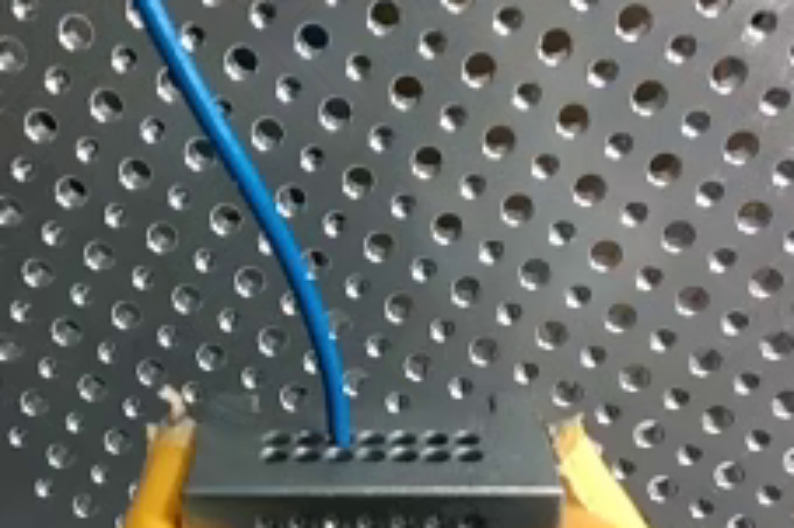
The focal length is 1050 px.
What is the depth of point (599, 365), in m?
0.31
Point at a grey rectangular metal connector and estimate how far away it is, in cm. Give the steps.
Pixel: (417, 501)
Edge pixels: (187, 484), (557, 484)
Size in pixels = 557 − 187 = 370 px
Physical size ≈ 4.0 cm
Depth = focal length × physical size / size in pixels = 1050 × 4.0 / 370 = 11.4 cm
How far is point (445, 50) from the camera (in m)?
0.28
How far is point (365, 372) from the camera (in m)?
0.32
